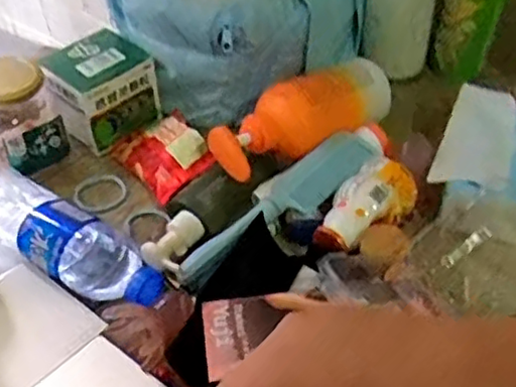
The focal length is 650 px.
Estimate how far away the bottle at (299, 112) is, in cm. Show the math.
Opposite edges: (211, 154), (386, 76)
Real size: about 18.4 cm
Size in pixels = sqrt((386 - 211)^2 + (154 - 76)^2) = 192 px
Depth = focal length * real size / size in pixels = 650 * 18.4 / 192 = 62.3 cm
